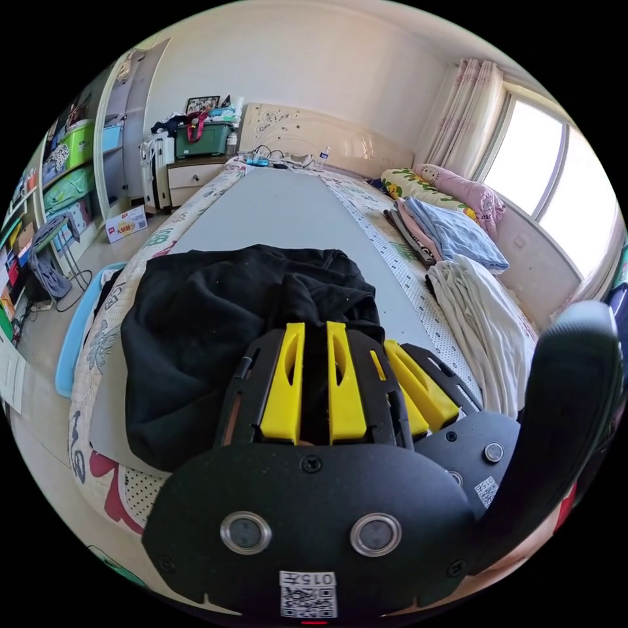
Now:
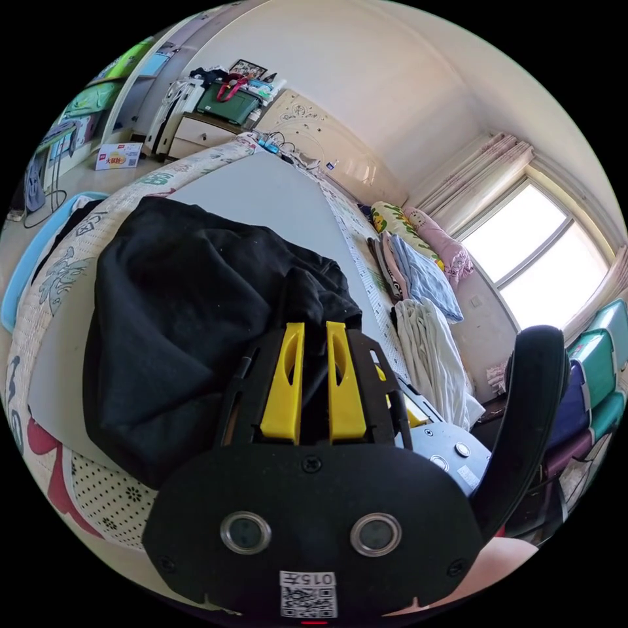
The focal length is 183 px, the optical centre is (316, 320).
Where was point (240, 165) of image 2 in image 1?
[234, 192]
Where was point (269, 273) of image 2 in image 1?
[264, 287]
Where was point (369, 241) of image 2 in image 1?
[385, 213]
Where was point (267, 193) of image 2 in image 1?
[263, 208]
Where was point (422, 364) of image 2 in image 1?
[471, 329]
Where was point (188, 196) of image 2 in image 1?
[188, 243]
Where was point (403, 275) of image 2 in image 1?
[430, 236]
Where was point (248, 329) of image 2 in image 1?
[241, 344]
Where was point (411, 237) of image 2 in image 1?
[431, 194]
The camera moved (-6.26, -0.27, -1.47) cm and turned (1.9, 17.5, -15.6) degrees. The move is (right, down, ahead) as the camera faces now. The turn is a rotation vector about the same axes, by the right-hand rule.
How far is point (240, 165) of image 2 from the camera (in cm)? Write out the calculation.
Same point in image 1: (234, 192)
Lens distortion: too large to triangulate
Estimated depth ≈ 50.7 cm
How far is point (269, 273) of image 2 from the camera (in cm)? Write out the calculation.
Same point in image 1: (264, 287)
Lens distortion: small
Corrected for the turn = (264, 287) rotated by (-1.9, -17.5, 15.6) degrees = (209, 266)
Parallax in x = 209 − 269 = -60 px
Pixels from centre = 209 − 316 = -107 px
Depth = (focal length × move right − pixels from centre × move ahead) / parallax = (183 × (-6.26) − (-107) × (-1.47)) / (-60) = (-1145.58 − 157.29) / (-60) = -1302.87 / (-60) = 21.7 cm
